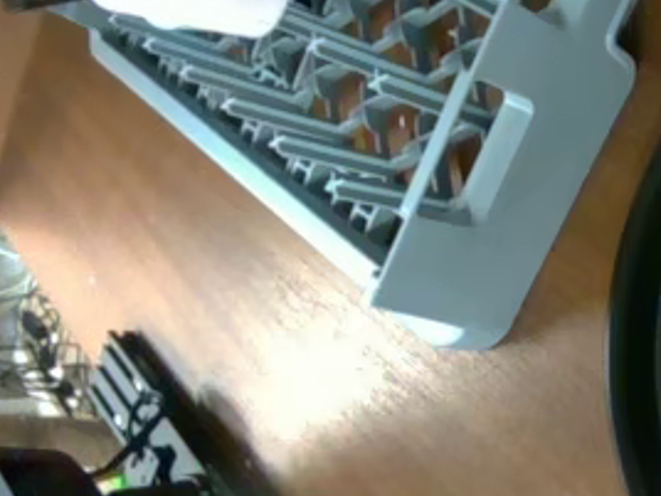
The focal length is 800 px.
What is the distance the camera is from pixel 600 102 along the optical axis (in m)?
0.363

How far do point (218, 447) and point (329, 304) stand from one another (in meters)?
0.152

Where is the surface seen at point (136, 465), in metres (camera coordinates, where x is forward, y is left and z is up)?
(0.619, 0.139, -0.160)

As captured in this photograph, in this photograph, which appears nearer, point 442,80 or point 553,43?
point 553,43

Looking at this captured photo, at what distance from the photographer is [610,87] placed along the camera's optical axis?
0.362 metres

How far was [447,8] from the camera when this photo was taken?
44.8 centimetres

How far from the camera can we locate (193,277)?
64.1 centimetres

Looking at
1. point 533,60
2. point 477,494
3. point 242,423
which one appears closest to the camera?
point 533,60

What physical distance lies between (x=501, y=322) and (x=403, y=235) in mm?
94

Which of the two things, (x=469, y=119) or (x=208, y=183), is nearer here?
(x=469, y=119)

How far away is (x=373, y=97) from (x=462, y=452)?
0.211m

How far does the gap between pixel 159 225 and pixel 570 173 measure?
1.311 feet

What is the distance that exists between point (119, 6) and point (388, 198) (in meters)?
0.169

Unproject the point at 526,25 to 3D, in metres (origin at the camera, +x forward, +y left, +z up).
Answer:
(0.320, -0.080, 0.091)

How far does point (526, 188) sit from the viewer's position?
14.31 inches

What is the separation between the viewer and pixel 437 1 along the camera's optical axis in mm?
471

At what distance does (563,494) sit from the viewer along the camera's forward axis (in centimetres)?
38.2

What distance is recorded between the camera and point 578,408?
1.247 ft

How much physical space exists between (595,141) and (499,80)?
77mm

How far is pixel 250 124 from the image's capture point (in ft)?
1.861

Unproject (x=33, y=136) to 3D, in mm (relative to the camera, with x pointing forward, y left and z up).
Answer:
(886, 300, 114)

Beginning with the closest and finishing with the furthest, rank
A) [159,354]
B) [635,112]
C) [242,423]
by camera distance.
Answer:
[635,112] < [242,423] < [159,354]

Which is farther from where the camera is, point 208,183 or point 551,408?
point 208,183
